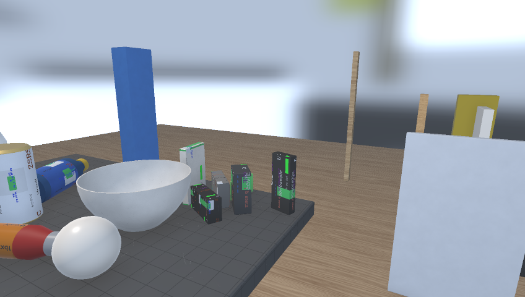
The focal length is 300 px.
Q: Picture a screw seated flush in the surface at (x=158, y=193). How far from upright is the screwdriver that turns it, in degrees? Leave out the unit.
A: 85
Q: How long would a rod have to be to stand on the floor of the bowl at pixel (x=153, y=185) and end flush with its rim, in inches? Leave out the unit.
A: 3.1
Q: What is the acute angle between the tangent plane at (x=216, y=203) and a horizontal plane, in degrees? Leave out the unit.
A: 90
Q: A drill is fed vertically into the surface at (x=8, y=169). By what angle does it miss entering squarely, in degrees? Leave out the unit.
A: 90
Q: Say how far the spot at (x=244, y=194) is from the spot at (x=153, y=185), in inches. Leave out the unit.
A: 6.7
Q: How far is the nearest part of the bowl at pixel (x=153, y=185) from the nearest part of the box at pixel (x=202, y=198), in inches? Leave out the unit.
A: 0.5
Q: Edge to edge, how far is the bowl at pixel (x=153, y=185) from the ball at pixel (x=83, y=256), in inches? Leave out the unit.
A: 0.9
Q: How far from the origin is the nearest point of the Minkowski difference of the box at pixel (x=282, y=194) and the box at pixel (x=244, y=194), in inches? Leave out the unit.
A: 1.5
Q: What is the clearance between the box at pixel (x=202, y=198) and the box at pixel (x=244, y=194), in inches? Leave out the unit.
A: 1.1
